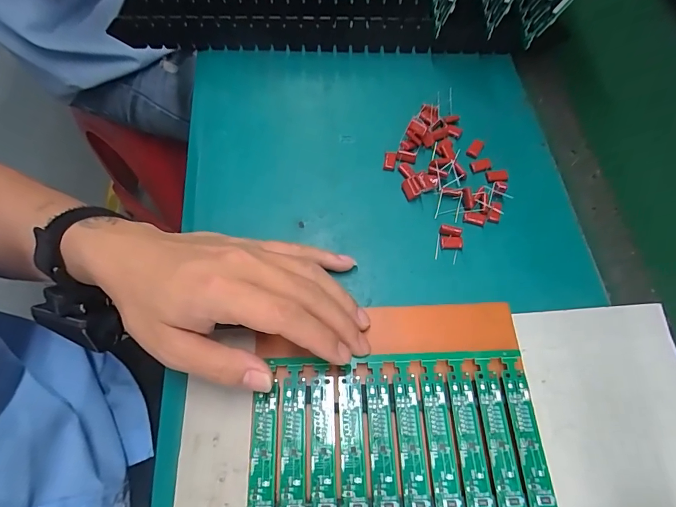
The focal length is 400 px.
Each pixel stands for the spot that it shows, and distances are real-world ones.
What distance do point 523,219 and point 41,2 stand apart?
628 millimetres

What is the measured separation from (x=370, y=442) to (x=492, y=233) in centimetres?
17.3

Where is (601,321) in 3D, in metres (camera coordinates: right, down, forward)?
(0.175, 0.045, 0.265)

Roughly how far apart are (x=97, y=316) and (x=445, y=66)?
14.20 inches

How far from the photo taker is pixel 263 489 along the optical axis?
218 millimetres

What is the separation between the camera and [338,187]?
0.33 m

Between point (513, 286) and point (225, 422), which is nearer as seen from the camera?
point (225, 422)

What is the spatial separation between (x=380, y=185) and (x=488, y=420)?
186mm

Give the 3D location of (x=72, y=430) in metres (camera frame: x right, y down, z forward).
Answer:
(-0.230, 0.153, 0.345)

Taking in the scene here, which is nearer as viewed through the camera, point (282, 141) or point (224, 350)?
point (224, 350)

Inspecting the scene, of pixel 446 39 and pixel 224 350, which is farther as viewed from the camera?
pixel 446 39

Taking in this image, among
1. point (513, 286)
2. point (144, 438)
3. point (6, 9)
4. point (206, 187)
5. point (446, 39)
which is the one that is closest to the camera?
point (513, 286)

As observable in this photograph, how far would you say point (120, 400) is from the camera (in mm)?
414

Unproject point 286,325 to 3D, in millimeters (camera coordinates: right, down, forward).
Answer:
(-28, 39, 217)

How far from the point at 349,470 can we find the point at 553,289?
182 mm

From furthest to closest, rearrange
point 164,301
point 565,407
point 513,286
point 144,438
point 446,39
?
1. point 144,438
2. point 446,39
3. point 513,286
4. point 565,407
5. point 164,301

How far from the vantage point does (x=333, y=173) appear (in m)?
0.33

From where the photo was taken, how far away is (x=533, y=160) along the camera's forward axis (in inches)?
12.93

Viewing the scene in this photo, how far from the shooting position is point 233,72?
0.37 m

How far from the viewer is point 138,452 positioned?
15.59 inches

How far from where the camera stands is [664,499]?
225 mm

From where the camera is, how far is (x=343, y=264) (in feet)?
0.92

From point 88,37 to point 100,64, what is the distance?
3.4 centimetres
